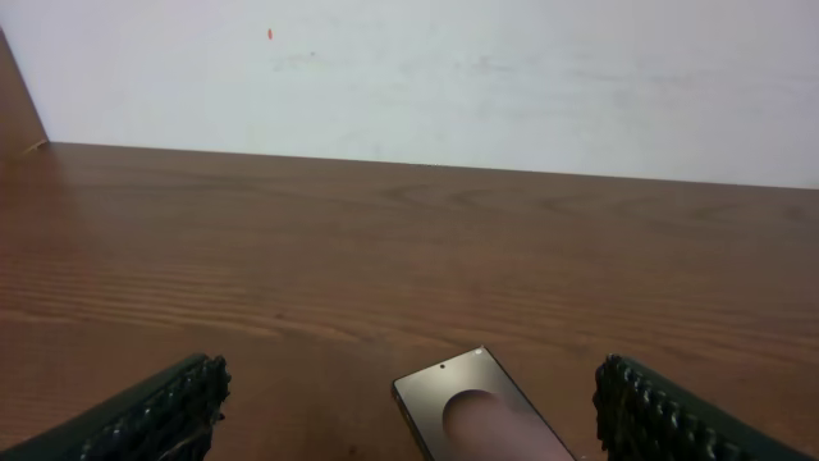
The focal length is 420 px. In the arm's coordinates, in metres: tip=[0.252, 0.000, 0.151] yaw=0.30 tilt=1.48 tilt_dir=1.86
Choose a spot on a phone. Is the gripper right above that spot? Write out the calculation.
Phone: pixel (474, 420)
Where the gripper would land: below the picture
Error right in the picture ≈ 0.048 m
Error up in the picture ≈ 0.094 m
Picture right, in the arm's axes = (cos(yaw), sin(yaw)) = (cos(0.30), sin(0.30)) = (0.955, 0.296)
Picture up, in the arm's axes = (-sin(yaw), cos(yaw)) = (-0.296, 0.955)
Move = error right × picture right + error up × picture up = 0.048 × (0.955, 0.296) + 0.094 × (-0.296, 0.955) = (0.018, 0.104) m
Goal = tip + move = (0.252, 0.000) + (0.018, 0.104) = (0.270, 0.104) m
Distance to move = √(0.018² + 0.104²) = 0.106 m
Lined up (within 0.02 m)? 0.106 ≥ 0.02, so no
